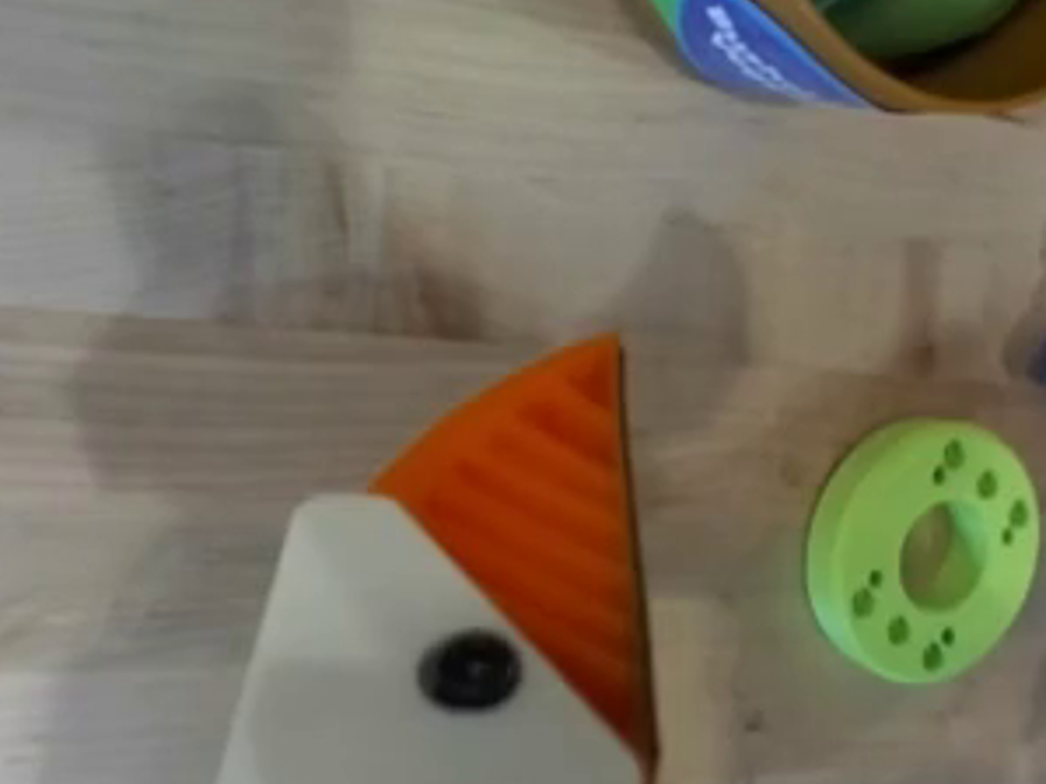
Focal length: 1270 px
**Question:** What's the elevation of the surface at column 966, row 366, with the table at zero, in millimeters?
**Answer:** approximately 0 mm

